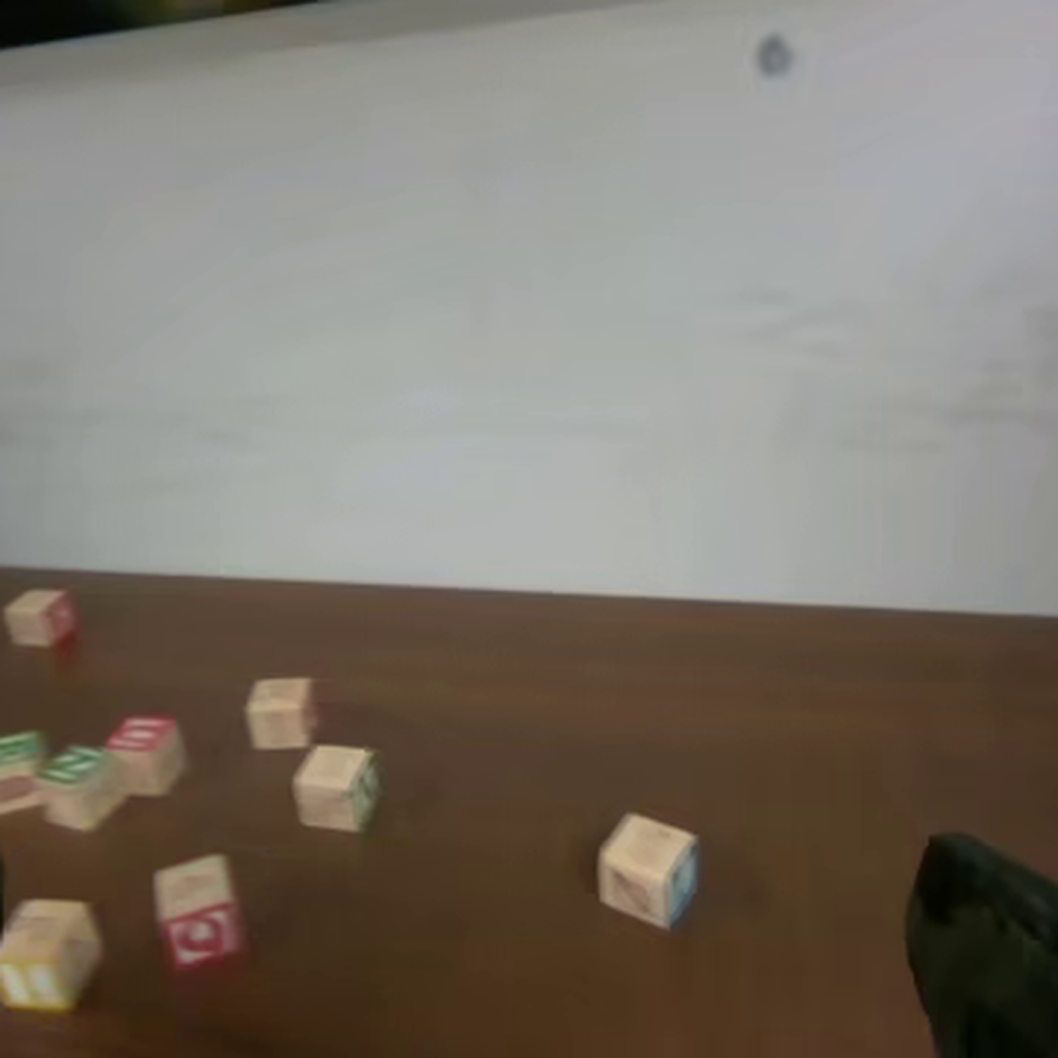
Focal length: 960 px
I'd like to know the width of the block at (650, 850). 1.6 in.
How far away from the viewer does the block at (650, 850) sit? 15.9 in.
